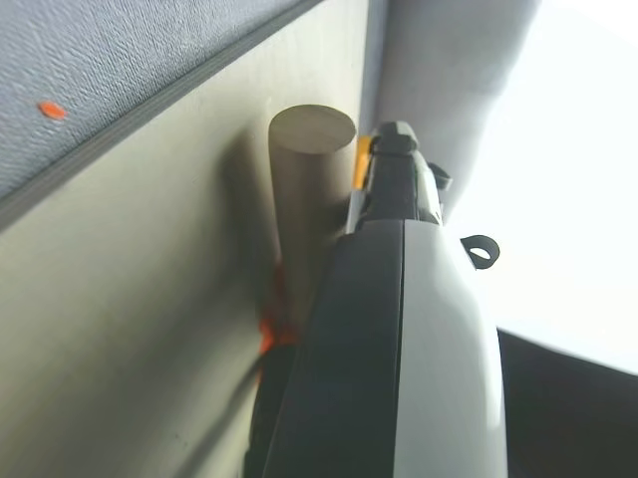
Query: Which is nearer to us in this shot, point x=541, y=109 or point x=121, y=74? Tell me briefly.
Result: It looks like point x=121, y=74 is nearer.
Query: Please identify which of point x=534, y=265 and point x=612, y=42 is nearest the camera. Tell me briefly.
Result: Point x=612, y=42, by the look of it.
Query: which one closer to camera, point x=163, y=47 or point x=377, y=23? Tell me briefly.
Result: Should be point x=163, y=47.
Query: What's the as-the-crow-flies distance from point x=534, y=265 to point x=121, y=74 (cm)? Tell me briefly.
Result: My estimate is 44.3cm.
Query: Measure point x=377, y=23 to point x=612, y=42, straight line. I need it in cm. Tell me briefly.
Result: About 17.4cm, straight-line.
